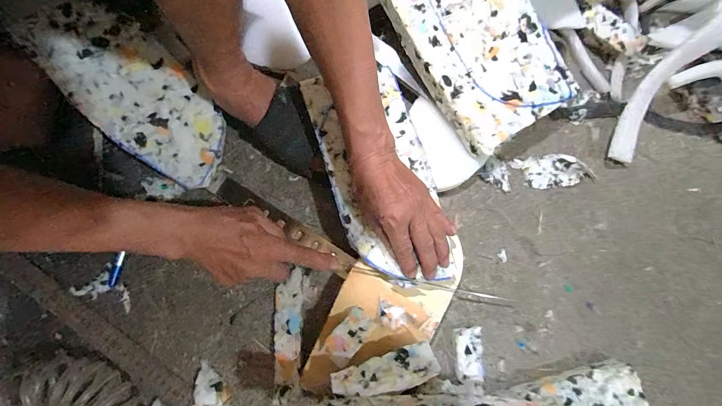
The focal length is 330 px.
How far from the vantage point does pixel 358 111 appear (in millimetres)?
337

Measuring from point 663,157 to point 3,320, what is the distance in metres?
0.92

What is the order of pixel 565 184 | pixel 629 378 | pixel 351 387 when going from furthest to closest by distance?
pixel 565 184, pixel 629 378, pixel 351 387

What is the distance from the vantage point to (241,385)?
15.44 inches

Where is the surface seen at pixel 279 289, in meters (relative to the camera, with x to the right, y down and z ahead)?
(-0.103, 0.109, 0.417)

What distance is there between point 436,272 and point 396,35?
0.31 m

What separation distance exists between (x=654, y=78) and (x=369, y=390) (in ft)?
1.77

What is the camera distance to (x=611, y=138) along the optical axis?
47.3 cm

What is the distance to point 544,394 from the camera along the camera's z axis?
1.220 ft

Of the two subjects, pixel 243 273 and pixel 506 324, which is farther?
pixel 506 324

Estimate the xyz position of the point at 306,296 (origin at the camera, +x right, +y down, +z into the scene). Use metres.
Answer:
(-0.069, 0.119, 0.420)

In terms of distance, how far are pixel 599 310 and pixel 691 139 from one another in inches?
11.90

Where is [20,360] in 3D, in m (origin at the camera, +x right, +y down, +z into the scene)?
(-0.408, 0.189, 0.396)

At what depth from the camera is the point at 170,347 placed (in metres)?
0.41

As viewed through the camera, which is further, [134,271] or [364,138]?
[134,271]

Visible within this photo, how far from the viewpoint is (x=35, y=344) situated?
1.320 feet

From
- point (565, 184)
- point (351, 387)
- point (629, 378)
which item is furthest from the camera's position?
point (565, 184)

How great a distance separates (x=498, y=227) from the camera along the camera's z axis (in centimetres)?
45.1

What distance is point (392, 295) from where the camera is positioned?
1.297 ft

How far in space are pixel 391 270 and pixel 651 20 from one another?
24.24 inches

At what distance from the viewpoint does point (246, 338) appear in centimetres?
40.9

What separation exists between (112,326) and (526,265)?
53.2 centimetres
